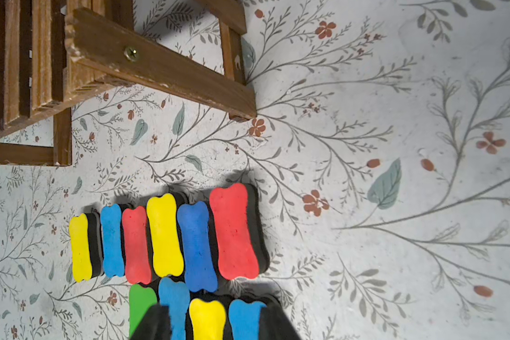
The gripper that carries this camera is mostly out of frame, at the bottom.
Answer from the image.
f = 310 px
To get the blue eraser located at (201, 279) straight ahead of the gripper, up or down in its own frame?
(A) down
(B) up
(A)
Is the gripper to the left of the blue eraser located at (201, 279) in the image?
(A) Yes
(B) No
(B)
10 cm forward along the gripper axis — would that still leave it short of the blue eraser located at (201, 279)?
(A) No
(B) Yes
(B)
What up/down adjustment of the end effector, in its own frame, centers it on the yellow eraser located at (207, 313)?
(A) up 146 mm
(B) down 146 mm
(B)
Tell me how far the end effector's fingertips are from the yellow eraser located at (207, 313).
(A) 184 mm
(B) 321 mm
(A)
